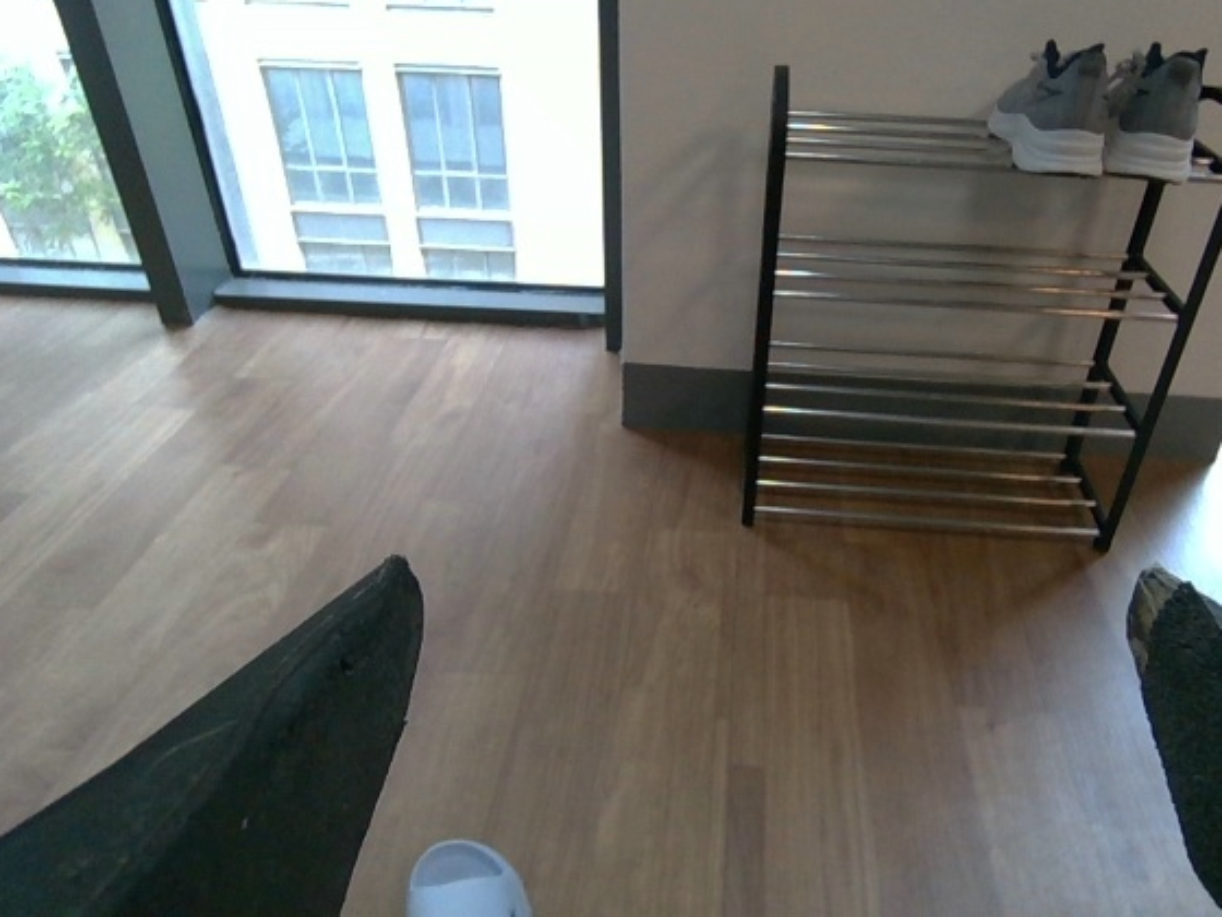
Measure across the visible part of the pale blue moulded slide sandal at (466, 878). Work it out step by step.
Real span ≈ 8.9 cm
Edges: (411, 878), (518, 878)
Span in the image = 518 − 411 = 107 px
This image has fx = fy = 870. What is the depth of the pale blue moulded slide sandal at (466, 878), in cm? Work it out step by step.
Distance from the camera = focal length × real span ÷ span in the image = 870 × 8.9 ÷ 107 = 72.4 cm
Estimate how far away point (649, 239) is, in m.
1.191
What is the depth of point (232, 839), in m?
0.067
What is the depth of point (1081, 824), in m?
0.753
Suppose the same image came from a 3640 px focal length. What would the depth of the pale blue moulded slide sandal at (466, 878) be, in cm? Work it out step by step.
Distance from the camera = focal length × real span ÷ span in the image = 3640 × 8.9 ÷ 107 = 302.8 cm
